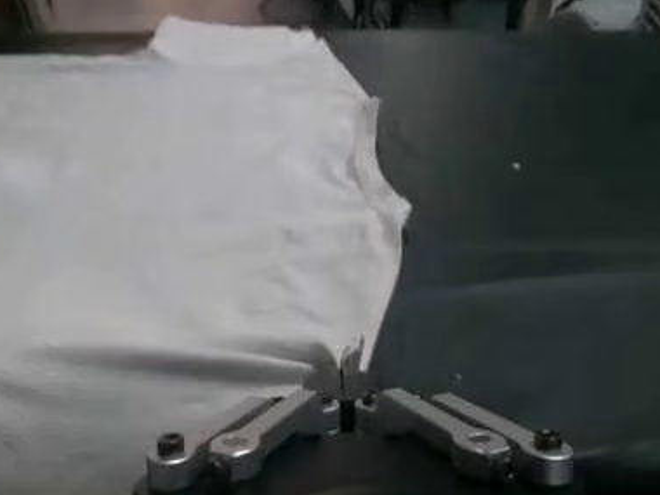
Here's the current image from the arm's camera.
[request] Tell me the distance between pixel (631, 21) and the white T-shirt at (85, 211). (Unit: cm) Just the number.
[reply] 274.4
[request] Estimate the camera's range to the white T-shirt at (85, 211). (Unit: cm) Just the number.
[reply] 41.3
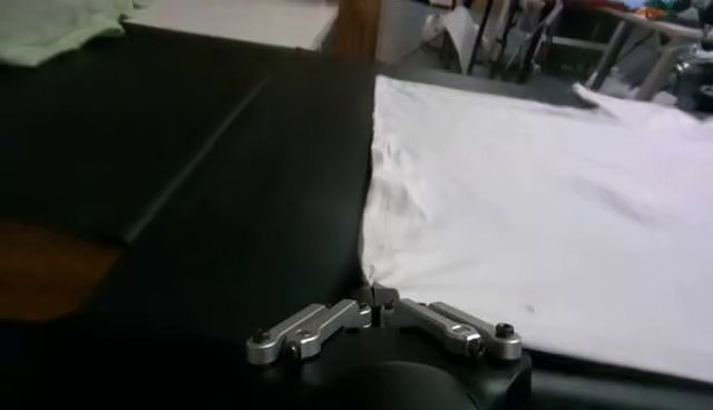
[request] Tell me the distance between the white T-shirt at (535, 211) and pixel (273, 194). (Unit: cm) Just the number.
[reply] 26.6
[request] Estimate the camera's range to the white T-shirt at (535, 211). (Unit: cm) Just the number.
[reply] 37.8
